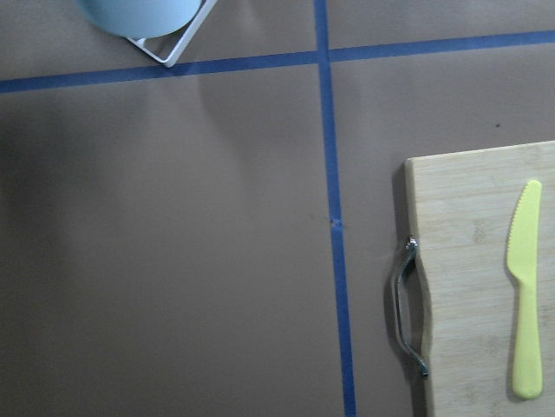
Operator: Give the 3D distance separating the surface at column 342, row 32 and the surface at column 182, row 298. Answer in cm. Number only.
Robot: 24.7
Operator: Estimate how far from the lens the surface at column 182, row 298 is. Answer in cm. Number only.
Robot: 32.7
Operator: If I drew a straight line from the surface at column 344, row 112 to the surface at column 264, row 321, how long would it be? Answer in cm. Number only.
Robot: 18.1
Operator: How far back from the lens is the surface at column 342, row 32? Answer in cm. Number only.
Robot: 31.8
